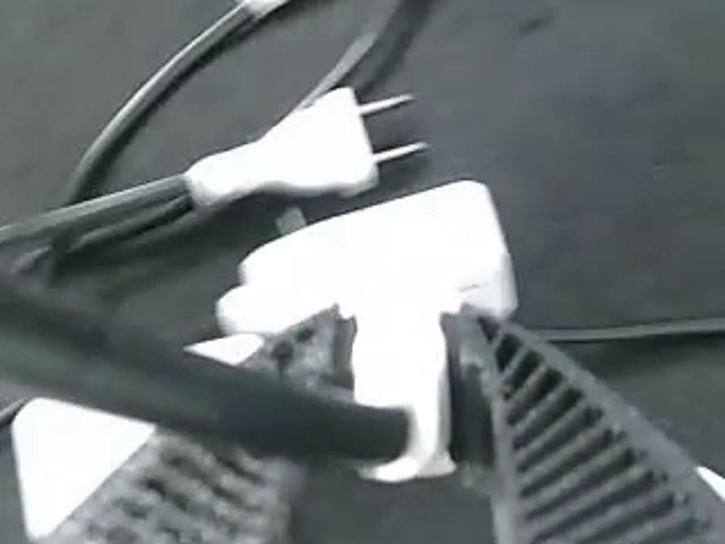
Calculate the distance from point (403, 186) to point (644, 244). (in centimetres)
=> 5.7 centimeters
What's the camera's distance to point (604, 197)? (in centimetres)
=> 23.1 centimeters
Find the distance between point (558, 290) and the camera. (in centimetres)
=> 22.3 centimeters
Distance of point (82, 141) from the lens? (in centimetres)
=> 25.7 centimeters
